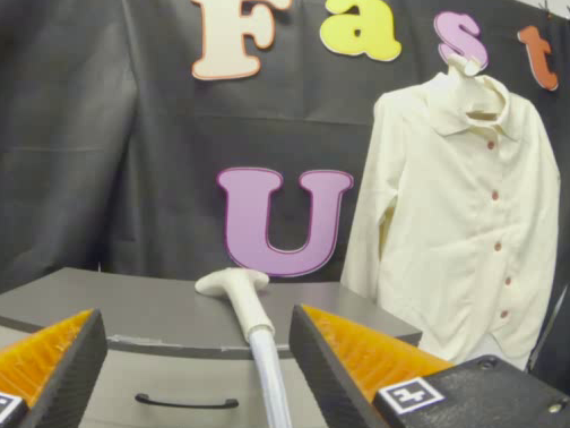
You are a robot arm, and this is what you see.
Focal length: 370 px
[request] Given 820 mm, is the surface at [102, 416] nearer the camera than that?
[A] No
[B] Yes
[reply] B
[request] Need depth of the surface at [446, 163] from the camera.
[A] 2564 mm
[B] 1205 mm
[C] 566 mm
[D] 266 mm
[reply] C
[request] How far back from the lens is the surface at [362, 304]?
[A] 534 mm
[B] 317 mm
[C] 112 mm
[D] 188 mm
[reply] A
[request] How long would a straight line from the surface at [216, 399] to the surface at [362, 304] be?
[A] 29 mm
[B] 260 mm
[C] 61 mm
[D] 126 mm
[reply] B
